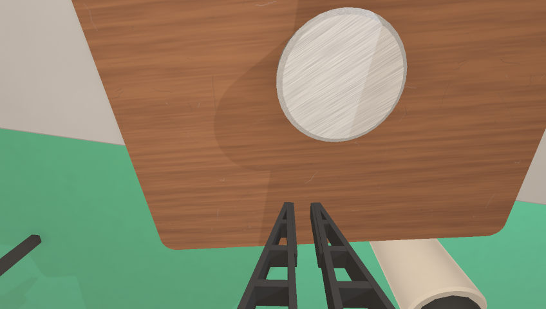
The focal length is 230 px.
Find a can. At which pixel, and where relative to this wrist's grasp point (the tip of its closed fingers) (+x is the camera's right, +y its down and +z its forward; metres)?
(341, 74), offset (0.029, -0.078, 0.033)

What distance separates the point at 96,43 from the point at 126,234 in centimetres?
115.8

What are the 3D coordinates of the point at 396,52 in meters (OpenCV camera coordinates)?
(0.075, -0.062, 0.143)

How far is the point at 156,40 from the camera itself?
0.175m

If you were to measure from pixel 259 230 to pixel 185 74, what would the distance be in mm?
168

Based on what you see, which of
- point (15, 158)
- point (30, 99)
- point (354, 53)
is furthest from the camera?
point (15, 158)

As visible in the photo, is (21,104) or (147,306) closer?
(21,104)

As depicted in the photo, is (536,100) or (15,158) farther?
(15,158)

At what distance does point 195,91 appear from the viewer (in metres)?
0.190

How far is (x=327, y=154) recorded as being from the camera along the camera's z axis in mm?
211

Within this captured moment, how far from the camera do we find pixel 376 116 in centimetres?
16.0

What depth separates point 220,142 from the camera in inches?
8.21

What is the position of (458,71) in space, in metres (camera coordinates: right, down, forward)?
(0.142, -0.063, 0.180)

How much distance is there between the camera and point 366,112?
0.159m

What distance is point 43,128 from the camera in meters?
0.208

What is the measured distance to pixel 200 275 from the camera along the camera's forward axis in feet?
3.921

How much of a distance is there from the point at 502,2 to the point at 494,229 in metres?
0.212

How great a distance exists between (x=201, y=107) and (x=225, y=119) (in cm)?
2.2
